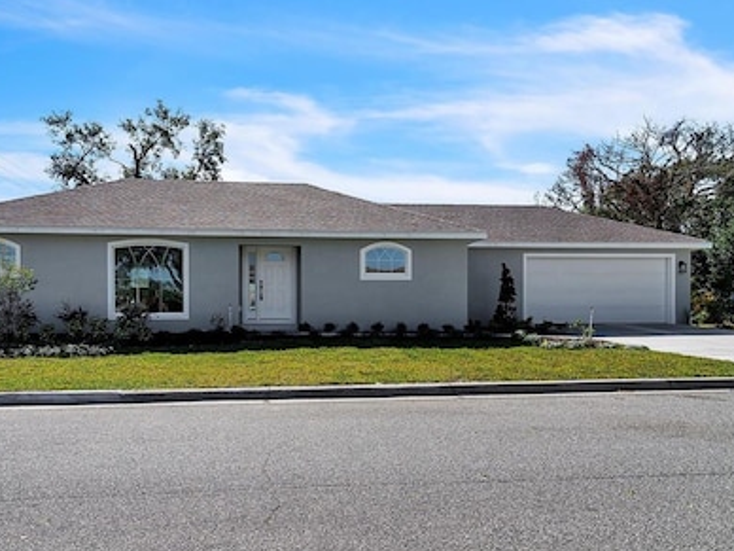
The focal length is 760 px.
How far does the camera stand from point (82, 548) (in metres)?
3.93

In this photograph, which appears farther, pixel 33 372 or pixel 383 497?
pixel 33 372

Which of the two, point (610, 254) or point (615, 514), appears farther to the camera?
point (610, 254)

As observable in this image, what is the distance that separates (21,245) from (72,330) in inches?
89.5

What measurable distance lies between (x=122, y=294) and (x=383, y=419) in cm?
1004

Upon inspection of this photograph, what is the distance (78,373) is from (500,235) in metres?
13.3

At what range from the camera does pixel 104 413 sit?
833cm

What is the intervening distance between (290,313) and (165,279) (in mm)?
3001

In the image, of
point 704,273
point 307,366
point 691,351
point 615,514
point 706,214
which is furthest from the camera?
point 706,214

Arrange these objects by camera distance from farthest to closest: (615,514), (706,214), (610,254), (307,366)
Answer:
(706,214) → (610,254) → (307,366) → (615,514)

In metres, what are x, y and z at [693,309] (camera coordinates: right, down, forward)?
(10.28, 1.11, 24.86)

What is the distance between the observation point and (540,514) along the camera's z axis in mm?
4687

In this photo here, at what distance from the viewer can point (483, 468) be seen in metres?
5.86

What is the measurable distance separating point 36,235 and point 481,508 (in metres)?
13.7

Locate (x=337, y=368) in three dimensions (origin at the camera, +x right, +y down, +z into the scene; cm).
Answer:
(-46, 143, 1156)

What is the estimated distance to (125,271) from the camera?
16407mm

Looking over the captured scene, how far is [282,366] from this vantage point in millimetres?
11736

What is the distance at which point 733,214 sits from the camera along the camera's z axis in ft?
114

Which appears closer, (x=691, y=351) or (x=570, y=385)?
(x=570, y=385)

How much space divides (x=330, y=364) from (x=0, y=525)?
7.89m

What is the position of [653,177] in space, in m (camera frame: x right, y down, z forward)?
(13.81, -4.72, 38.26)

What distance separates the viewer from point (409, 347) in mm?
14753

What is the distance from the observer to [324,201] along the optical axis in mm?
19181
